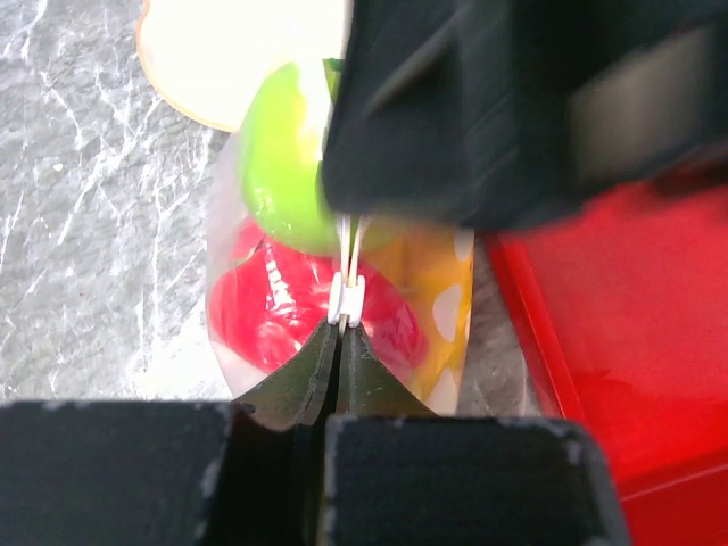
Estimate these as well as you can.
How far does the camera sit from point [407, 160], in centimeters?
about 8.7 cm
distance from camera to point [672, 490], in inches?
about 12.5 in
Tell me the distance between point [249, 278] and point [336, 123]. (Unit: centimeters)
about 9.0 cm
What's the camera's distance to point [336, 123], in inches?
about 4.2 in
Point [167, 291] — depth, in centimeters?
about 34.8 cm
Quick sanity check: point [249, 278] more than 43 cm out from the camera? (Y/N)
N
